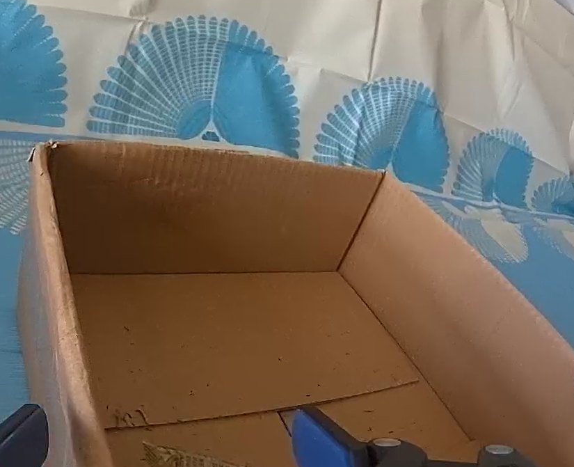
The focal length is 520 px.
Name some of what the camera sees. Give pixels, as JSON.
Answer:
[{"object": "open cardboard box", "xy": [51, 312]}]

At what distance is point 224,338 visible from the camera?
341 millimetres

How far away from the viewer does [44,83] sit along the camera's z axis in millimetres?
474

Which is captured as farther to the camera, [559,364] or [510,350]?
[510,350]

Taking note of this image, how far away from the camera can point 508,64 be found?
0.839 metres

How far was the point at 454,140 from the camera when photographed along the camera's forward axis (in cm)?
82.5

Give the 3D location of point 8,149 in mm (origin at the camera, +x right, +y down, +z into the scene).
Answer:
(-272, -91, 458)

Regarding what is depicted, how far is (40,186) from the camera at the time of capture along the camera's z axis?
22.3 centimetres

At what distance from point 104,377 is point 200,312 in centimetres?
9.2

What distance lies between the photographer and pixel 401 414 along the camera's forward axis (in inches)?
13.28

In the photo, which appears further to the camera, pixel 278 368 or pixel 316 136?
pixel 316 136

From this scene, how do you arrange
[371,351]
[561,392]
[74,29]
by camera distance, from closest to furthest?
[561,392] < [371,351] < [74,29]

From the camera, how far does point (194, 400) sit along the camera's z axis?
290 millimetres

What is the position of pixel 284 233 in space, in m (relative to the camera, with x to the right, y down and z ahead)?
(-0.002, 0.000, 0.403)

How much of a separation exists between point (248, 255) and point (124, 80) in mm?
260

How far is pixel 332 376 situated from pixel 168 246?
5.79 inches

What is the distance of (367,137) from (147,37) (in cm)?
33.2

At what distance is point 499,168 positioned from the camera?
91.5 centimetres
